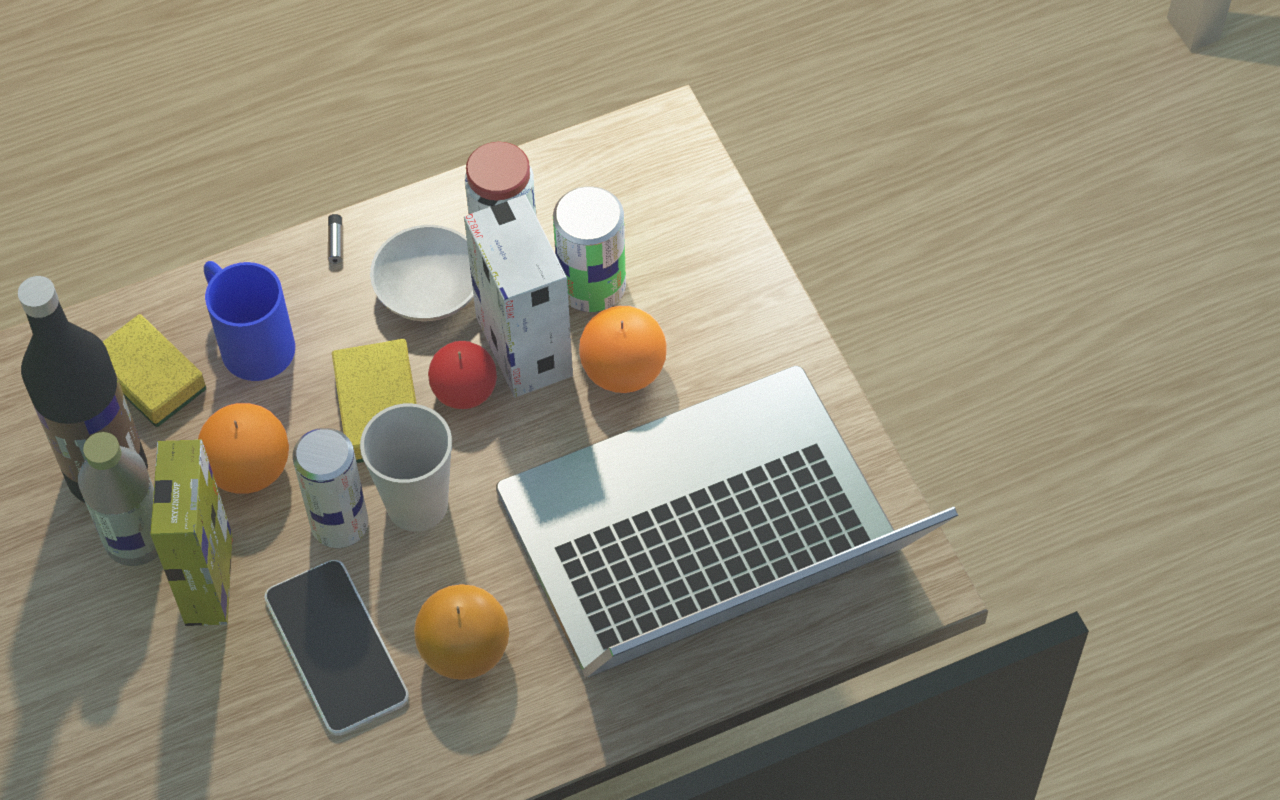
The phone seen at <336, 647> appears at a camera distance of 2.23 m.
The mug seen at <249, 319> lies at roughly 2.41 m from the camera.
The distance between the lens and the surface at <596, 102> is 3.39 m.
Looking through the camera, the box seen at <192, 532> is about 2.10 m away.
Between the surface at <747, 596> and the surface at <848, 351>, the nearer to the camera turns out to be the surface at <747, 596>.
